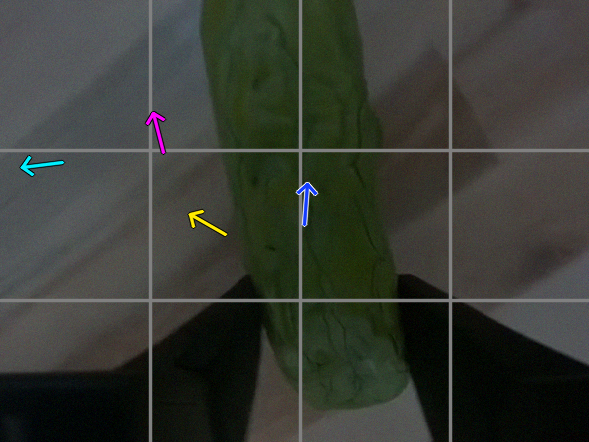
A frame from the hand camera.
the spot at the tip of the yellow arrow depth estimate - 120 mm
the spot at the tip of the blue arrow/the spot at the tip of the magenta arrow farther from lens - the spot at the tip of the magenta arrow
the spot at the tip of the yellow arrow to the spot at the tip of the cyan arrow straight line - 49 mm
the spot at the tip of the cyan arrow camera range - 113 mm
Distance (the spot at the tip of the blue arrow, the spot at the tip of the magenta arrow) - 53 mm
